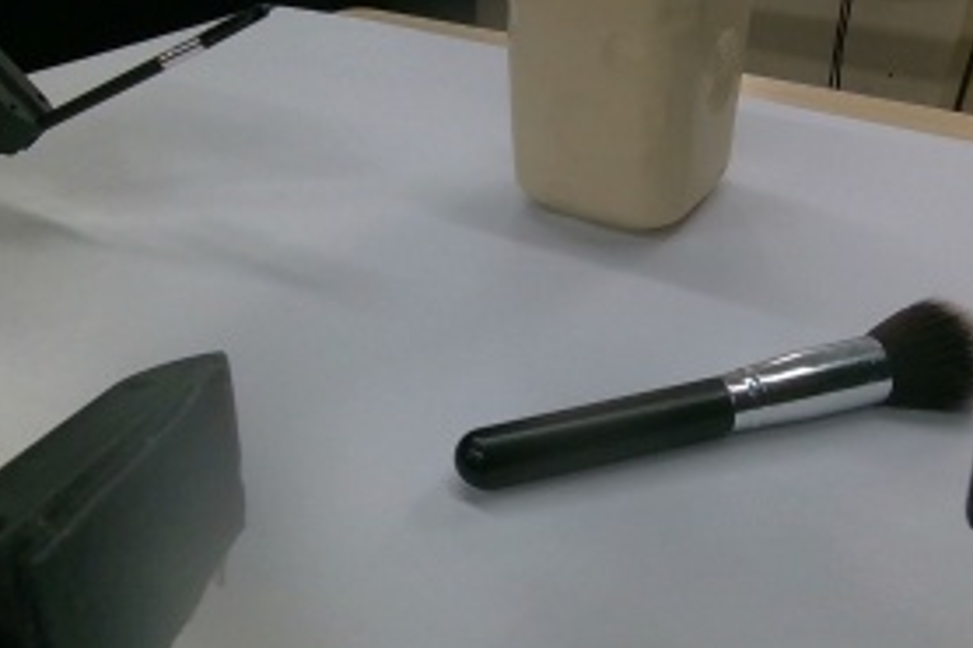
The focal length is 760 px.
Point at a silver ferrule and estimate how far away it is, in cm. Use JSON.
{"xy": [820, 380], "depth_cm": 22.3}
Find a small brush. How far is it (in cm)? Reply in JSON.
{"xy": [915, 366], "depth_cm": 22.4}
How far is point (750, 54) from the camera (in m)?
1.481
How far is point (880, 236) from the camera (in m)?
0.316
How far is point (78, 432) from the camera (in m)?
0.072
